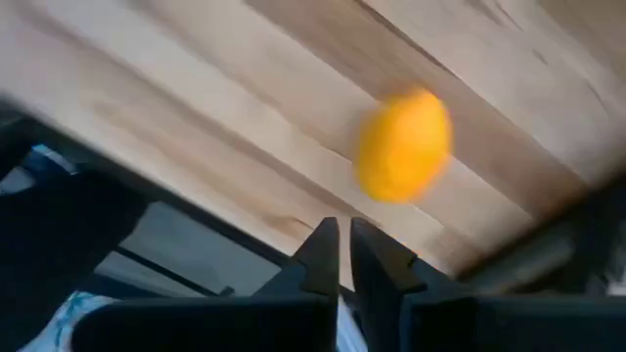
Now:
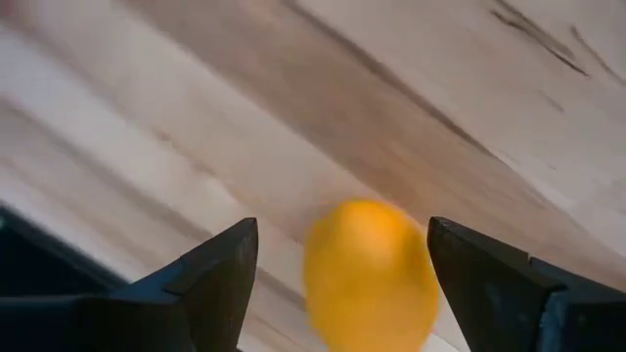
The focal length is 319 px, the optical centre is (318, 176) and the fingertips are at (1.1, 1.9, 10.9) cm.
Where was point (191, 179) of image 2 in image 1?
[259, 110]
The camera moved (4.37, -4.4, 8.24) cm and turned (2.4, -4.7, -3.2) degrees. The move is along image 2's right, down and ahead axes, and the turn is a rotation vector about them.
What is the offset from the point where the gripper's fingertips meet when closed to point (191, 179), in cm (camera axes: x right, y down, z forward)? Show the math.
In image 1: (259, 110)
Lens distortion: small
Without the rotation = (259, 110) rotated by (-2.4, 4.7, 3.2) degrees = (289, 122)
Parallax in x = 289 - 191 = 98 px
Pixels from centre = 289 - 318 = -29 px
Depth = (focal length × move right - pixels from centre × move ahead) / parallax = (319 × 4.37 - (-29) × 8.24) / 98 = (1394.03 - (-238.96)) / 98 = 1632.99 / 98 = 16.7 cm
Right of the camera = (x - centre x) × depth / focal length = (191 - 318) × 16.7 / 319 = -6.6 cm
Down from the camera = (y - centre y) × depth / focal length = (179 - 176) × 16.7 / 319 = 0.2 cm
From the fingertips = (right, down, depth) - fingertips = (-6.6, 0.2, 16.7) - (1.1, 1.9, 10.9) = (-7.7, -1.7, 5.8) cm
Between the fingers? no
